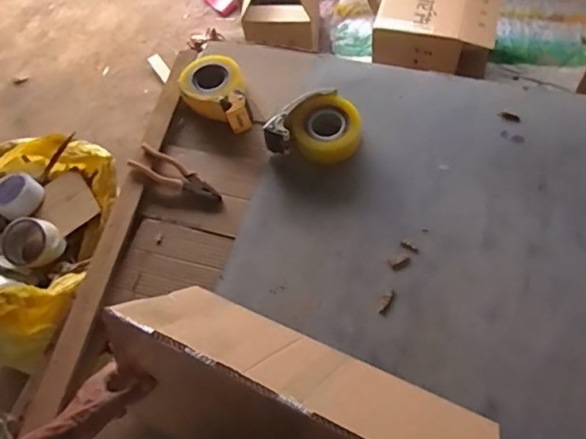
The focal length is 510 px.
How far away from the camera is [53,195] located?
1.085m

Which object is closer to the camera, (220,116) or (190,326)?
(190,326)

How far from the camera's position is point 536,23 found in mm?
2058

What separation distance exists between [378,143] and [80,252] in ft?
1.977

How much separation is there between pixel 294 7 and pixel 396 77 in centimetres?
93.8

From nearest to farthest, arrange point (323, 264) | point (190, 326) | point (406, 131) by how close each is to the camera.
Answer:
point (190, 326), point (323, 264), point (406, 131)

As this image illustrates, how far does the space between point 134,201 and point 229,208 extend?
0.178 metres

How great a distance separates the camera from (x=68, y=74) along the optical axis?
8.144ft

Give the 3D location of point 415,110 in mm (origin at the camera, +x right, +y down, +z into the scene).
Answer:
(246, -219, 1016)

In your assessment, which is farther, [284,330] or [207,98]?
[207,98]

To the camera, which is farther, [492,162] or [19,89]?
[19,89]

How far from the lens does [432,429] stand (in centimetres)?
61.3

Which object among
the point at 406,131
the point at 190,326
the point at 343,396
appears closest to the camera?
the point at 343,396

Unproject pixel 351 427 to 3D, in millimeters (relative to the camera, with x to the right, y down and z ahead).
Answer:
(65, 230, 561)

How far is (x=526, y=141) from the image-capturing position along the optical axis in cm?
92.8

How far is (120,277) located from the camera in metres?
0.914

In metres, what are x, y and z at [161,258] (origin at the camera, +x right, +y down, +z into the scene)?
(-0.228, 0.069, 0.926)

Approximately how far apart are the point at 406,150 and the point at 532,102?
0.878 feet

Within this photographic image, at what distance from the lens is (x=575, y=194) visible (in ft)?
2.801

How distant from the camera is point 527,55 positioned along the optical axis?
1.994 m

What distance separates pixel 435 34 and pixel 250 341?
1.477 metres

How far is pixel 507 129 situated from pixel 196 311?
2.167 ft

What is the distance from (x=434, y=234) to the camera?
0.857 metres
